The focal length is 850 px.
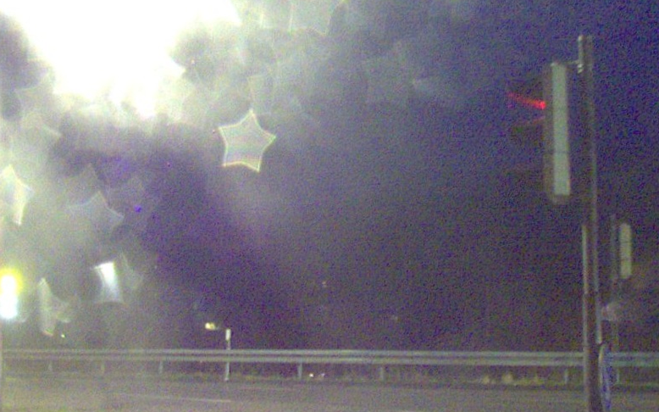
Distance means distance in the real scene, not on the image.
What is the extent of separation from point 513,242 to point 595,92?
54.4ft

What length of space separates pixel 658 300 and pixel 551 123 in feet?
64.5

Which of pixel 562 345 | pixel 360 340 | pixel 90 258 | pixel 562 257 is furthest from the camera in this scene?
pixel 562 257

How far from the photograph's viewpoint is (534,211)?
7945 mm

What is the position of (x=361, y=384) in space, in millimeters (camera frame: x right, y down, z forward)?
(713, 4054, 19913)

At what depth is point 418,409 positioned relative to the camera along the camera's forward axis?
45.1ft

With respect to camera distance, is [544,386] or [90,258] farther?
[90,258]

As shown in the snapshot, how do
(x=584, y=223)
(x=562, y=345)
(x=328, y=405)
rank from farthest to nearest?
(x=562, y=345) > (x=328, y=405) > (x=584, y=223)

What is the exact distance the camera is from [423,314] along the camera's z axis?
1015 inches

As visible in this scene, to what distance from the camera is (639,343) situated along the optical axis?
2183cm

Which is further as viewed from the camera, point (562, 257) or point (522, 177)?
point (562, 257)

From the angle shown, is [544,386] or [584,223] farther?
[544,386]

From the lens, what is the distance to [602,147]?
7.72m

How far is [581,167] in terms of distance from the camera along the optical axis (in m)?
7.71

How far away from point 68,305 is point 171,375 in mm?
57522

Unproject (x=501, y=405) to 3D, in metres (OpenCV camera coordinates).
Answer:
(2.72, 3.16, 14.14)

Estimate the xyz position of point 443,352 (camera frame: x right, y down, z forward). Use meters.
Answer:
(3.03, 3.91, 23.73)

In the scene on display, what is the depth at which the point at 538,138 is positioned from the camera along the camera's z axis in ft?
25.9

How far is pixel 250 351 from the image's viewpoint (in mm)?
25040

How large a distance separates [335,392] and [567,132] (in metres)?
10.6

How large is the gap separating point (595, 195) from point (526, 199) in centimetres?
54

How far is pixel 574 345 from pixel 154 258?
117 feet

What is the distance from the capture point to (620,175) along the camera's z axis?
300 inches
